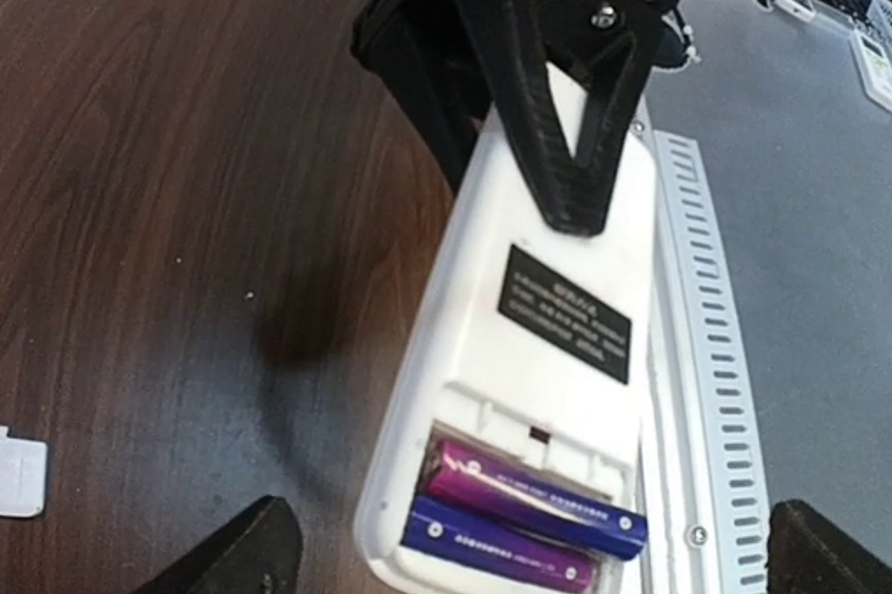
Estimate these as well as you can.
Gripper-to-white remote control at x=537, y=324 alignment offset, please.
0.1 centimeters right, then 2.5 centimeters up
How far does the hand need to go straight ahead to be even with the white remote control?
3.2 centimeters
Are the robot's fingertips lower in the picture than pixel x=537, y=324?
yes
